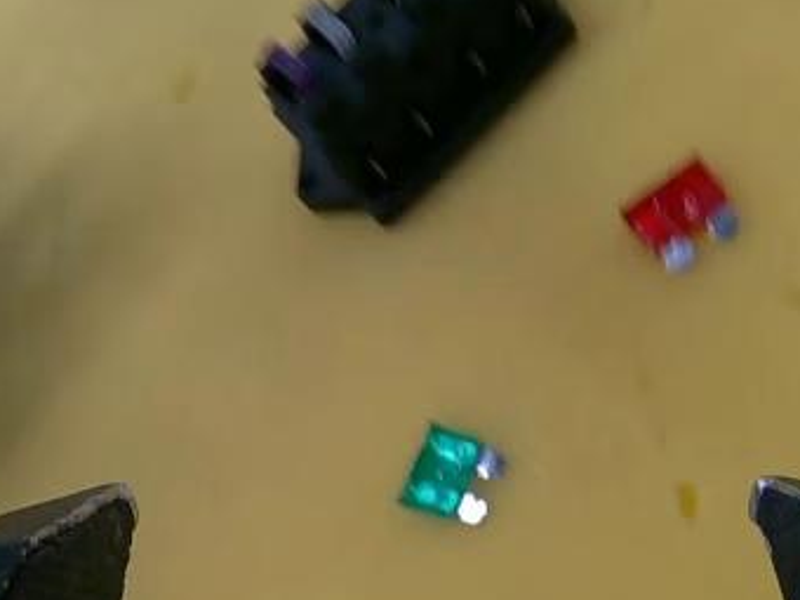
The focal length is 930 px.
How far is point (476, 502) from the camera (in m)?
0.19
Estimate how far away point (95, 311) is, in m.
0.29
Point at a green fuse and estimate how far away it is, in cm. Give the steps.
Pixel: (455, 460)
Edge pixels: (438, 514), (471, 436)
Span in the image = √((471 − 438)² + (514 − 436)²) = 85 px
Physical span ≈ 1.8 cm
Distance = focal length × physical span / span in the image = 930 × 1.8 / 85 = 19.7 cm
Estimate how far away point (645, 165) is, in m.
0.20
